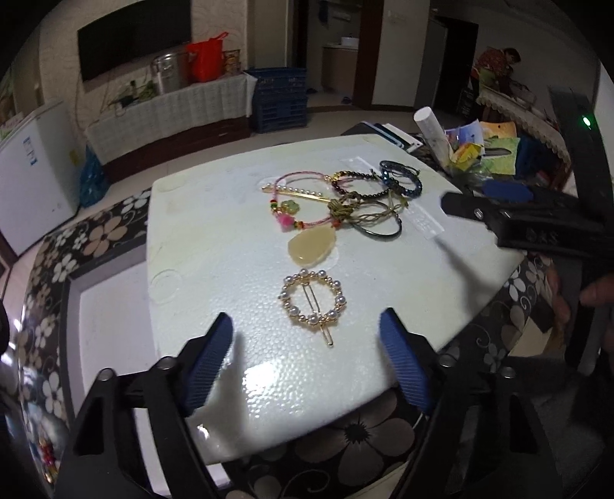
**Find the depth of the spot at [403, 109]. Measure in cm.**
Approx. 246.5 centimetres

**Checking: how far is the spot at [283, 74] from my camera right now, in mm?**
Approx. 1355 millimetres

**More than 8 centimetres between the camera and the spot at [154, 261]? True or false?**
True

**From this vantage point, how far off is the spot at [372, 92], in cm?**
Approx. 212.5 centimetres

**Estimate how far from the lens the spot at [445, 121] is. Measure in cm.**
Approx. 248.8 centimetres

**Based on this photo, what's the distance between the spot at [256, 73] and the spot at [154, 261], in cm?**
Approx. 170.5 centimetres

